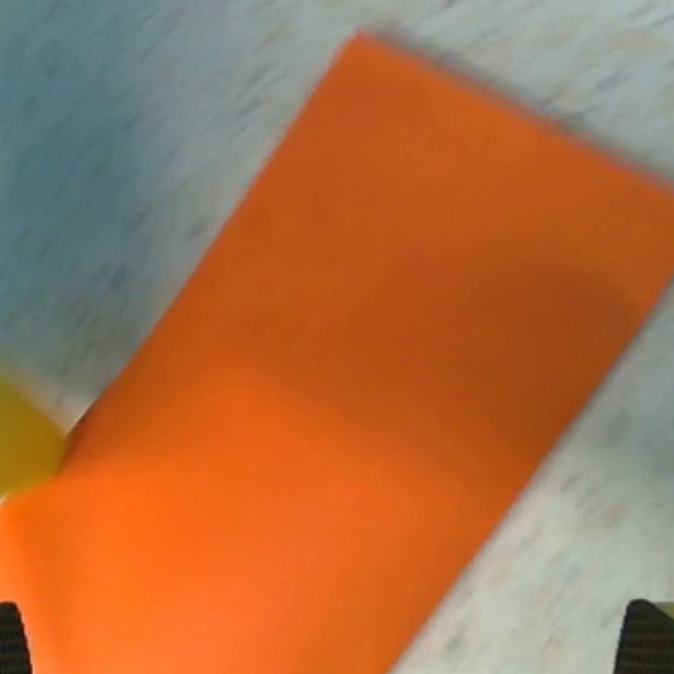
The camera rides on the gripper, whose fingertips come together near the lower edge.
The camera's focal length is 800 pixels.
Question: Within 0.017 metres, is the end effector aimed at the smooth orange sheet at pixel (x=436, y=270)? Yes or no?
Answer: no

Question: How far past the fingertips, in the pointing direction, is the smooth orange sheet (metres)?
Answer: Still 0.109 metres.

